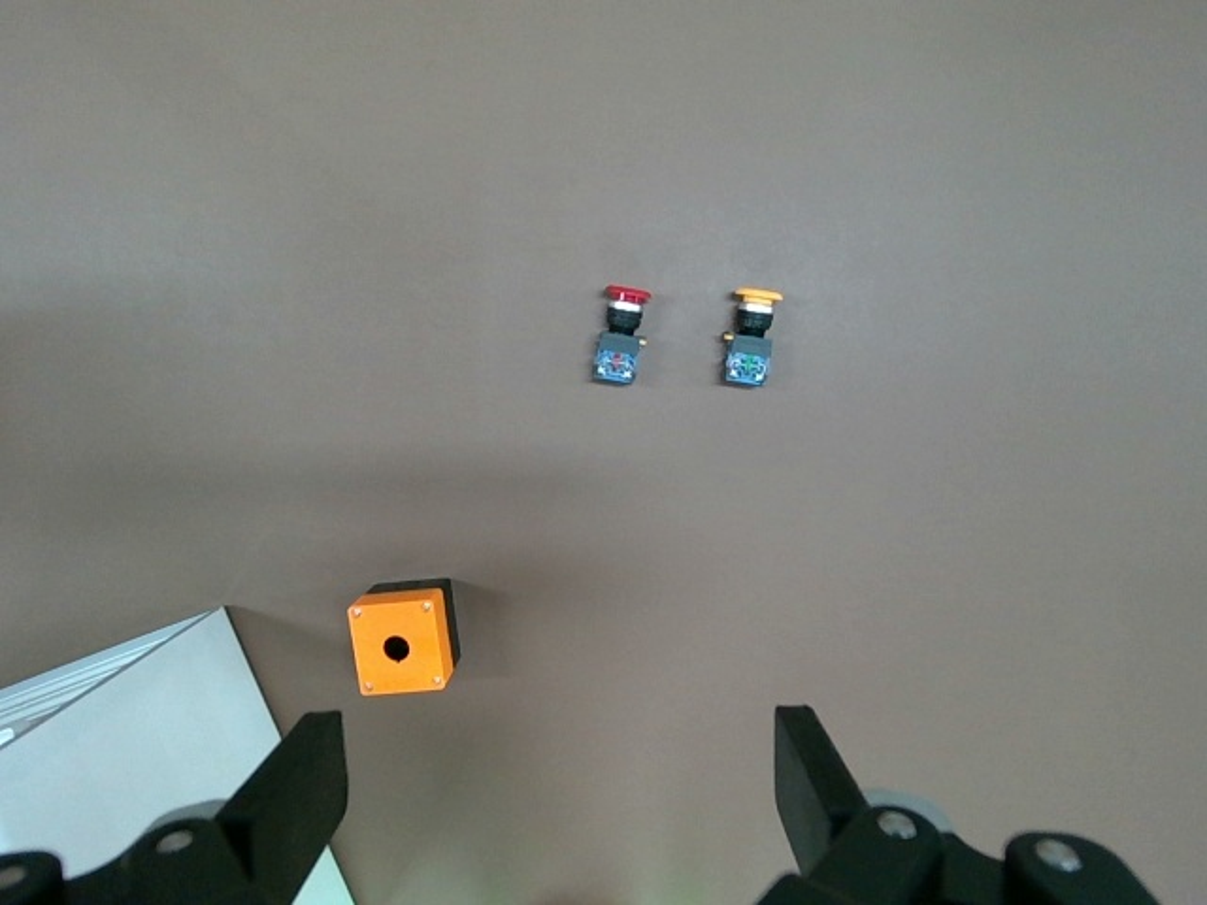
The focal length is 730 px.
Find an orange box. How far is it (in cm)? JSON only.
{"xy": [404, 621], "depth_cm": 59.4}
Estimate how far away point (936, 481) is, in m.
0.635
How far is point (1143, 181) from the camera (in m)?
0.596
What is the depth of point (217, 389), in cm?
63.4
